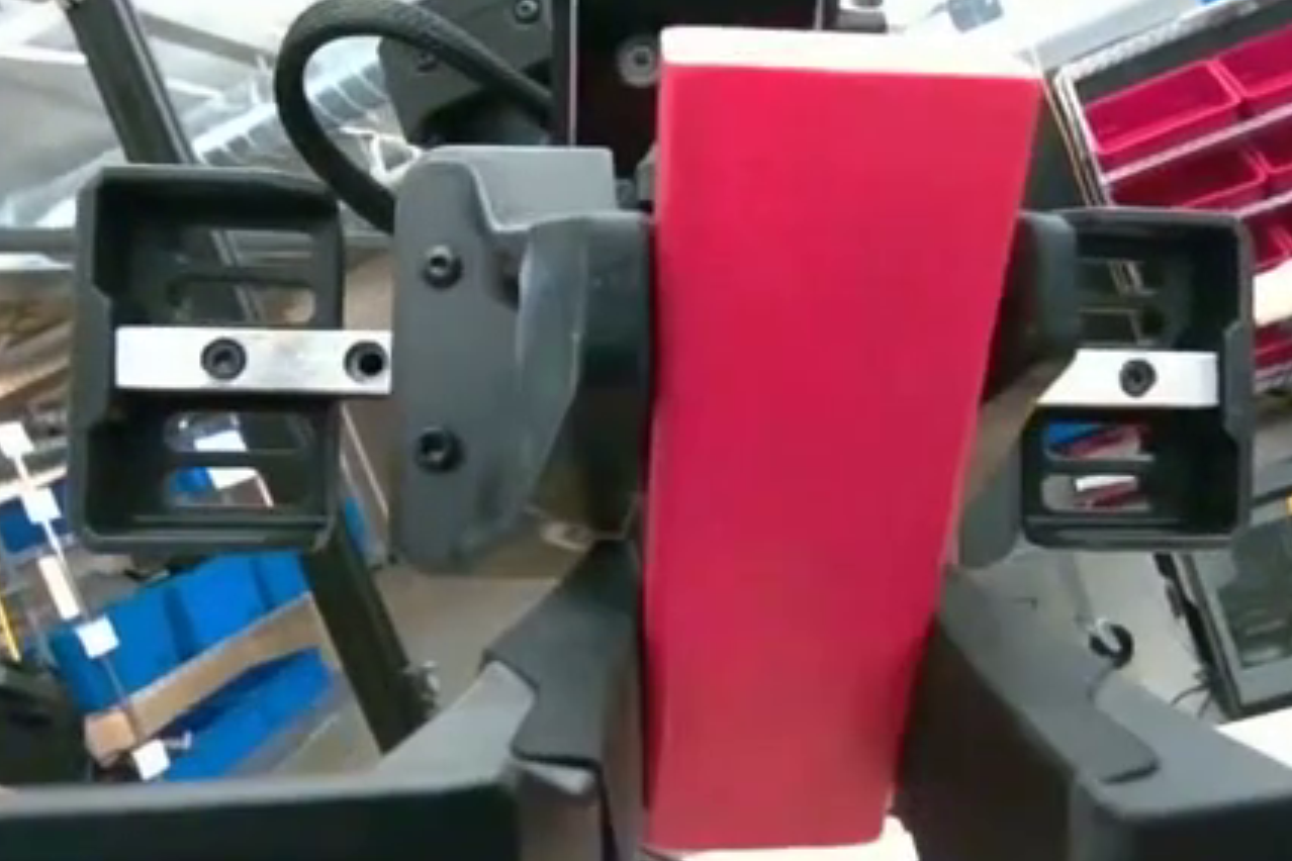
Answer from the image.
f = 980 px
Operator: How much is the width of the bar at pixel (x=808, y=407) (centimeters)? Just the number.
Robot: 2.7
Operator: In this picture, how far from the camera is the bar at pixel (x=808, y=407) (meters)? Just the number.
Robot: 0.083
